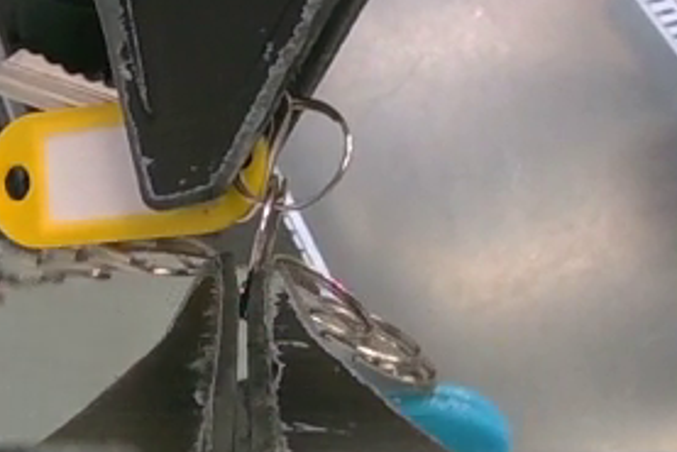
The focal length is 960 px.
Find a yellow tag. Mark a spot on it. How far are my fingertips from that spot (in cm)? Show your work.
Where the fingertips would meet: at (241, 282), depth ≈ 14.9 cm
Yellow tag: at (62, 186), depth ≈ 15.1 cm
Ahead = object depth − fingertip depth = 15.1 − 14.9 = 0.2 cm
Right of the fingertips ≈ -2.8 cm
Down from the fingertips ≈ -1.5 cm
Total distance = √(ahead² + right² + down²) = √(0.2² + (-2.8)² + (-1.5)²) = 3.2 cm
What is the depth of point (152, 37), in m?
0.140
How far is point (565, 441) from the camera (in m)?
0.483
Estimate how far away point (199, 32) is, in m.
0.137
